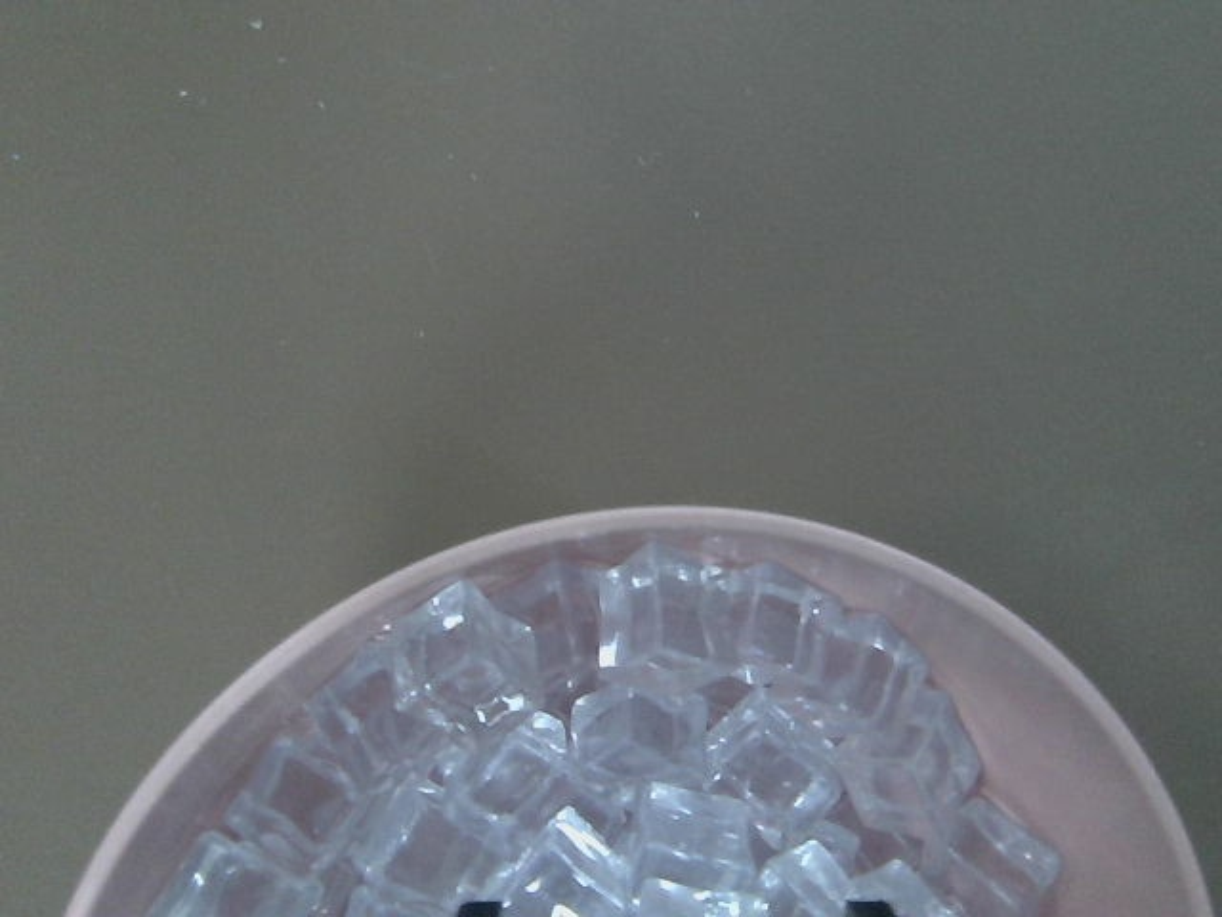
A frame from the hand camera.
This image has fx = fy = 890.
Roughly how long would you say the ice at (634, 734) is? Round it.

3 cm.

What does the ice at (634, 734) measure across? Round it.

2 cm.

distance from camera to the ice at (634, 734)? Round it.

18 cm.

